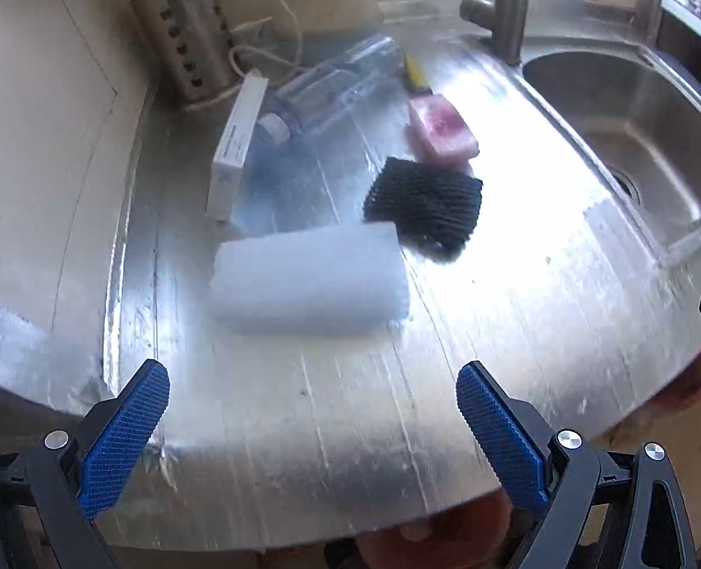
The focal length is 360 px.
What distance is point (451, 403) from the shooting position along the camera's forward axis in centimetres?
20.1

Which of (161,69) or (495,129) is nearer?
(495,129)

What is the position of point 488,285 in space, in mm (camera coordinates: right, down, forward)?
(96, 1, 233)

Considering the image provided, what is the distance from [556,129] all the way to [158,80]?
1.532 feet

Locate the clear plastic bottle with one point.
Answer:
(334, 89)

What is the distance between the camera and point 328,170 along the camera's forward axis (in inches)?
11.65

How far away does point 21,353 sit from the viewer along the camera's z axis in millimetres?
111

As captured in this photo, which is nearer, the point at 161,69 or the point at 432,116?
the point at 432,116

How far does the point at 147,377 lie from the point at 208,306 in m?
0.162

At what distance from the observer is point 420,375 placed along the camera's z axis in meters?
0.211

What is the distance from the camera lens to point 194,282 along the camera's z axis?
10.09 inches

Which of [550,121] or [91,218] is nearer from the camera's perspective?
[91,218]

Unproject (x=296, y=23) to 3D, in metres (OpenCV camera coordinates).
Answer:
(-0.052, -0.290, 0.315)

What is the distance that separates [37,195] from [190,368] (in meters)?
0.155

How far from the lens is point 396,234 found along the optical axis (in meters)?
0.254

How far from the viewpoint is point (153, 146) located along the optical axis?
12.21 inches

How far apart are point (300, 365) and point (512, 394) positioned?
136 mm

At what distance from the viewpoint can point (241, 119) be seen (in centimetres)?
25.0
